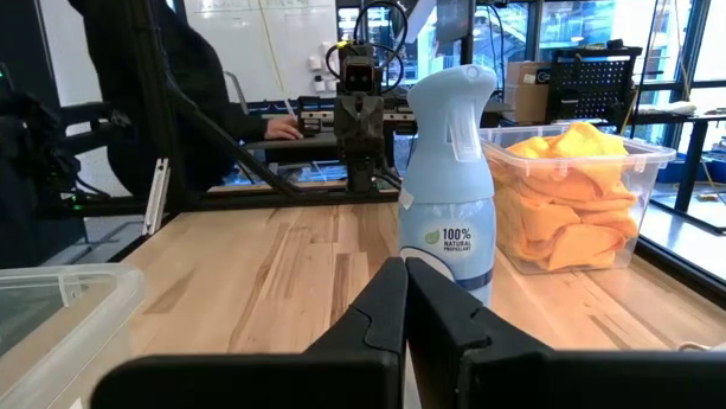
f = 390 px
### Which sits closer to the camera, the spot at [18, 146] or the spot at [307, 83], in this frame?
the spot at [18, 146]

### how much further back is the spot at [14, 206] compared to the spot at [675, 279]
about 28 cm

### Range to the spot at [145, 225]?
about 67 cm

